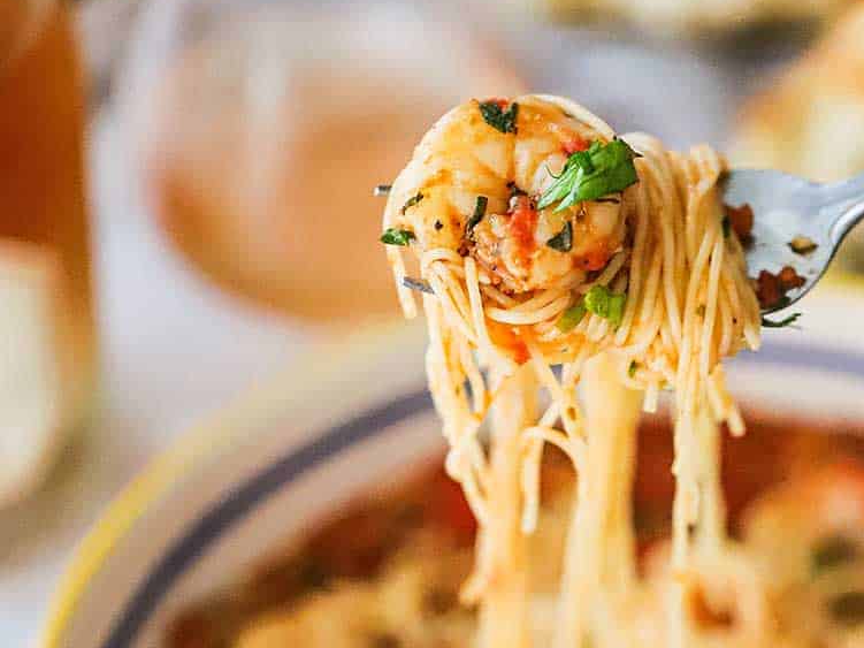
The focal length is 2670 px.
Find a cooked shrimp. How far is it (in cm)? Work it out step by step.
Pixel: (505, 193)
Edge pixels: (411, 162), (625, 231)
Size in pixels = sqrt((625 - 411)**2 + (231 - 162)**2) = 225 px
True size ~ 3.5 cm
Distance = focal length * true size / size in pixels = 2670 * 3.5 / 225 = 41.5 cm
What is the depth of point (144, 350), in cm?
63.6
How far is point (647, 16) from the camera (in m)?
0.70
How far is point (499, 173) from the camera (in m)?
0.42
